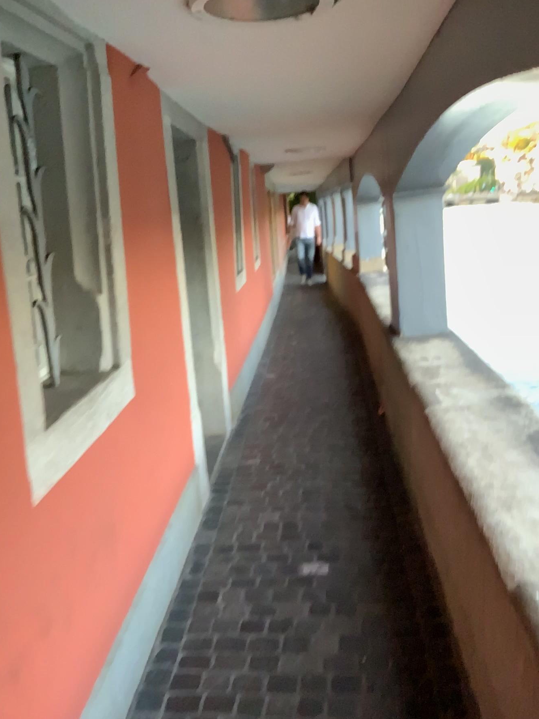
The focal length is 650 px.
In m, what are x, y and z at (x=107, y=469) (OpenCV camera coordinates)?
(-0.48, 0.32, 1.93)

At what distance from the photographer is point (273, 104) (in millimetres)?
3265

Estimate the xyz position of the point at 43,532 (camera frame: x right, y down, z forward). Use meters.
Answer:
(-0.51, 0.39, 1.47)

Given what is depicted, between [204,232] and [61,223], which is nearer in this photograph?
[61,223]

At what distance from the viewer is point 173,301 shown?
2.65 metres

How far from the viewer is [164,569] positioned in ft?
7.85

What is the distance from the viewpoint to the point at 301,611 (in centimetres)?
235

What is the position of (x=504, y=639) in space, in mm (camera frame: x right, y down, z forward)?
(559, 664, 1558)

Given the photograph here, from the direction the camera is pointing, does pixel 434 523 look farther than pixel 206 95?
No

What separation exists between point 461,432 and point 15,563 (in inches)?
60.2

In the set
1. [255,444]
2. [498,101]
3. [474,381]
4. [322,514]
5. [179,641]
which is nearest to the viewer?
[498,101]

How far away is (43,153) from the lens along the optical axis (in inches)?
75.5

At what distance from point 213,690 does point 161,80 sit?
2164 millimetres

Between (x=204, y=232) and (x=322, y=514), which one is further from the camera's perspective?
(x=204, y=232)

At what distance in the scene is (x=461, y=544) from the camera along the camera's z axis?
1.92 metres

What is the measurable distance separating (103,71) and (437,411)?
170 centimetres

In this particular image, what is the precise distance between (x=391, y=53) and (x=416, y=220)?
1.66 meters

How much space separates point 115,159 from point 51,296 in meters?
0.61

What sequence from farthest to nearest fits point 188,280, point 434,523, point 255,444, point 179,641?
point 255,444, point 188,280, point 434,523, point 179,641

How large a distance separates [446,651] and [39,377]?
1.50 m

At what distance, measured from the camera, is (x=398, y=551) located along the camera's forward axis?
273 centimetres

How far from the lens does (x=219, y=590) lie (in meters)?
2.51

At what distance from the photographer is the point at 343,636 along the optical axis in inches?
86.5
